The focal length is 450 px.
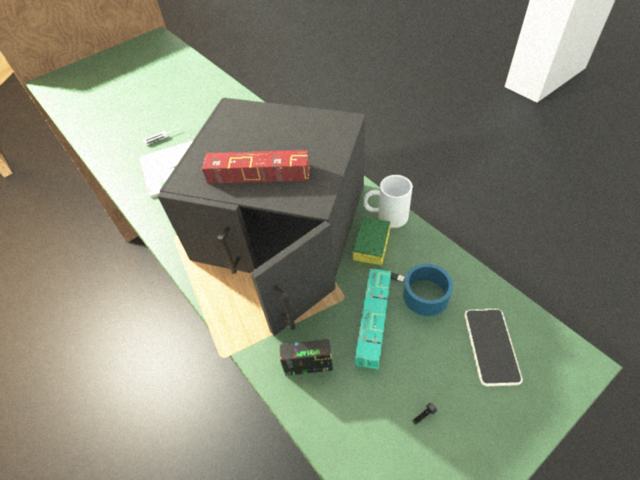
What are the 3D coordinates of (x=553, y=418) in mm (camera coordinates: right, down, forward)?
(388, 296, 749)

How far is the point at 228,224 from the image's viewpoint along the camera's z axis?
0.842m

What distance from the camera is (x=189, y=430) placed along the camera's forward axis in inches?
63.91

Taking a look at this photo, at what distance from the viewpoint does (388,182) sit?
3.263 feet

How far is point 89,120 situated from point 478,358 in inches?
49.32

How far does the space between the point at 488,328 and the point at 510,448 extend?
20.8 centimetres

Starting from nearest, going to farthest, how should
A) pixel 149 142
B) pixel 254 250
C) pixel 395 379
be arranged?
pixel 395 379
pixel 254 250
pixel 149 142

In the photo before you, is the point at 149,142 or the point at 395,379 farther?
the point at 149,142

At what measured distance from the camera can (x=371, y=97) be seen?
2781 millimetres

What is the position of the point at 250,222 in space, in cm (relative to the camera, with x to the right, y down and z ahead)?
(-16.1, -4.0, 104.9)

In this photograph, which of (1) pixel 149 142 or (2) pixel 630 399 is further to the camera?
(2) pixel 630 399

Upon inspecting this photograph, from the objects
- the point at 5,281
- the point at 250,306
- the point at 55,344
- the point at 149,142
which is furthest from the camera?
the point at 5,281

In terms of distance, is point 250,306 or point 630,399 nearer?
point 250,306

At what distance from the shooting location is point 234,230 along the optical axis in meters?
0.853

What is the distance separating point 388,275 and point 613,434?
3.972ft

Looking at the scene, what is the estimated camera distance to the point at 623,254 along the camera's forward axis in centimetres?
196.1

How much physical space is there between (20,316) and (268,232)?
1.556 m

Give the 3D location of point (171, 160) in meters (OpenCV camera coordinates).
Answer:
(-0.394, -0.212, 1.197)

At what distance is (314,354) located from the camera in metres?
0.770

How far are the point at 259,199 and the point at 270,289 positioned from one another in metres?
0.167

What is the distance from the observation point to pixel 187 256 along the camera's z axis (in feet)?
3.229

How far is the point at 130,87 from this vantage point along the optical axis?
1445 mm

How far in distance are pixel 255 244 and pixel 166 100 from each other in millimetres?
668
